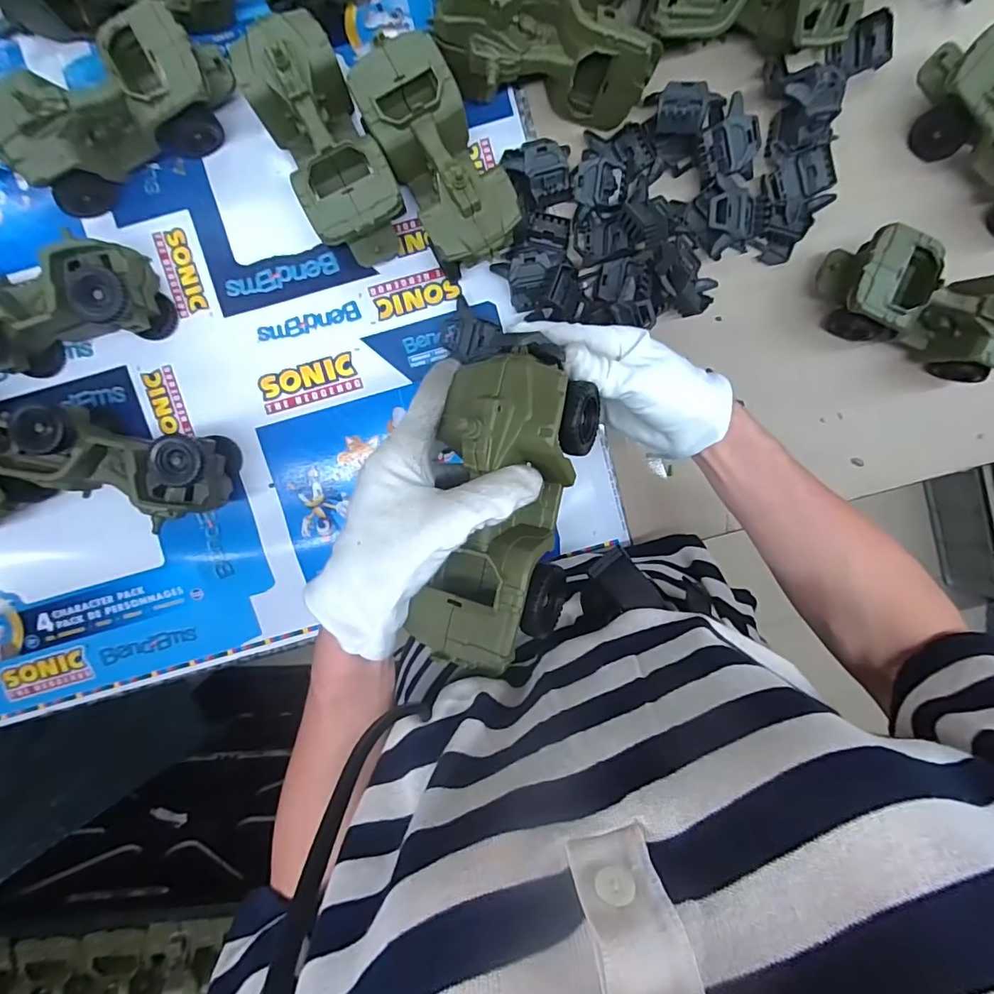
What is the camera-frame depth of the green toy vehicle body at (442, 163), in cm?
44.6
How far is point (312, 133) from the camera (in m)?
0.405
